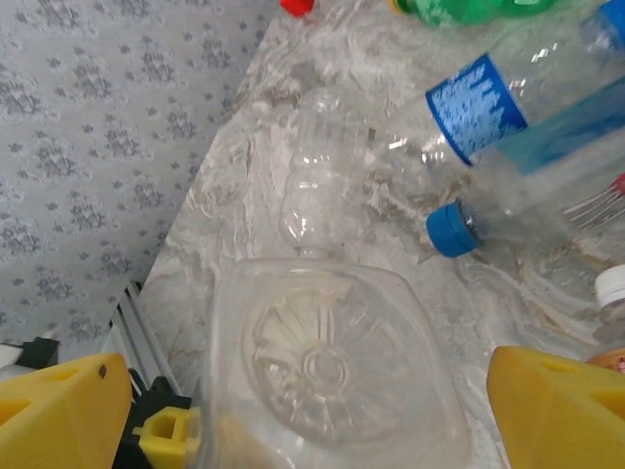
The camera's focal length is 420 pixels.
Q1. Should someone who says the blue-capped bottle @ <552, 62> appears right of the gripper in the wrist camera view be corrected?
A1. no

Q2. Bucketing x into two bins where bin 0 is the right half, which does the blue-capped bottle @ <552, 62> fall in, column 1 or column 0?
A2. column 0

